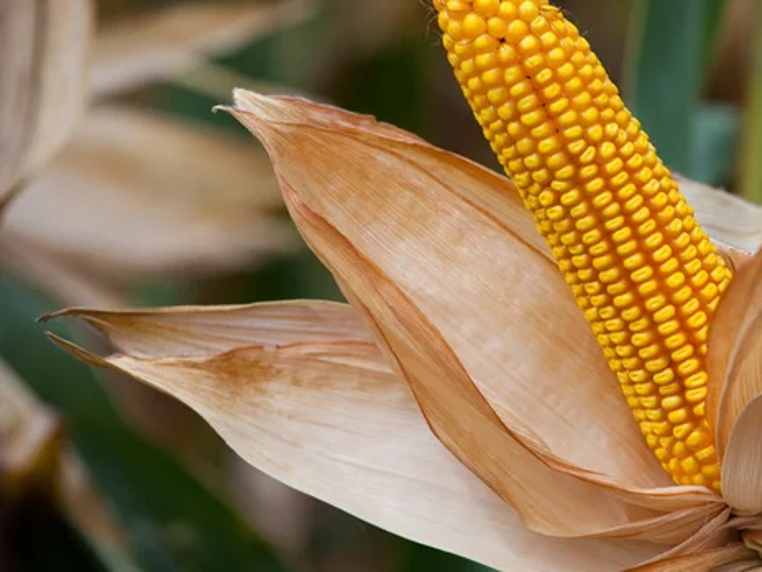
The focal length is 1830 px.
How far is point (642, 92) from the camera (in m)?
0.775
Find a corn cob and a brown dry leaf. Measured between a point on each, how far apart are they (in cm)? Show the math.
Corn cob: at (592, 201), depth ~ 55.8 cm
Brown dry leaf: at (470, 319), depth ~ 59.8 cm
Offset across the image ~ 5.3 cm
Depth offset = 59.8 - 55.8 = 4.0 cm
Distance = sqrt(offset across the image**2 + depth offset**2) = sqrt(5.3**2 + 4.0**2) = 6.6 cm
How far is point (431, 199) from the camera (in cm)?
59.9
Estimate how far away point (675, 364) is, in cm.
57.8
